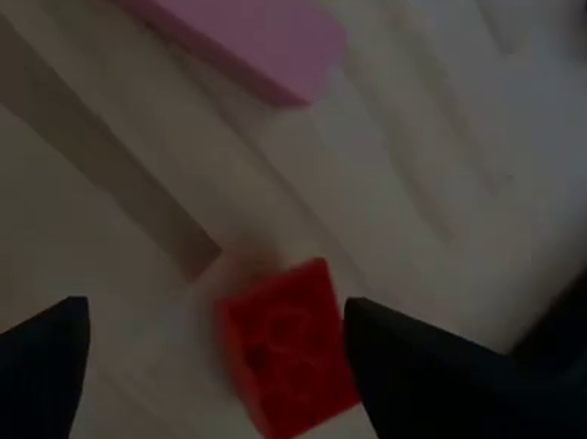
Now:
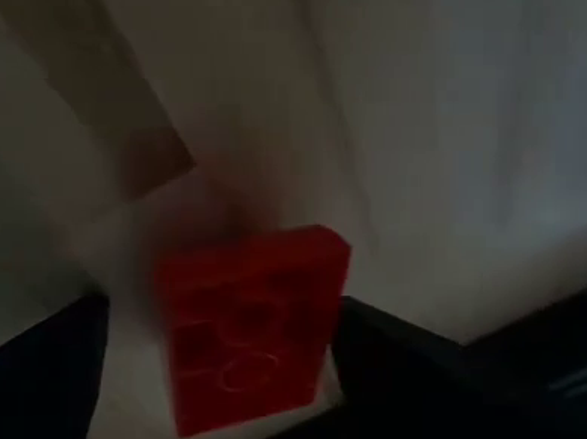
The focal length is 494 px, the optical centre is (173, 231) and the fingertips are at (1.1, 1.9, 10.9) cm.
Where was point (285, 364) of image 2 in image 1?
[321, 367]
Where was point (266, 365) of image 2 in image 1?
[308, 369]
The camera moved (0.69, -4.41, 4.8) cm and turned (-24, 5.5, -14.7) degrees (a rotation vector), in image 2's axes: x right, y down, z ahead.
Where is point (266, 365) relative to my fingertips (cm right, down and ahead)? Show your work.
Same point in image 1: (308, 369)
Lens distortion: small
Without the rotation = (308, 369) rotated by (24, -5.5, 14.7) degrees = (243, 182)
Shift in y = 182 - 365 = -183 px
Pixels from centre = 182 - 231 = -49 px
Depth = (focal length * move down - pixels from centre * move ahead) / shift = (494 * (-4.41) - (-49) * 4.8) / (-183) = (-2178.54 - (-235.2)) / (-183) = -1943.34 / (-183) = 10.6 cm
Right of the camera = (x - centre x) * depth / focal length = (266 - 173) * 10.6 / 494 = 2.0 cm
Down from the camera = (y - centre y) * depth / focal length = (365 - 231) * 10.6 / 494 = 2.9 cm
From the fingertips = (right, down, depth) - fingertips = (2.0, 2.9, 10.6) - (1.1, 1.9, 10.9) = (0.9, 1.0, -0.3) cm
Between the fingers? yes
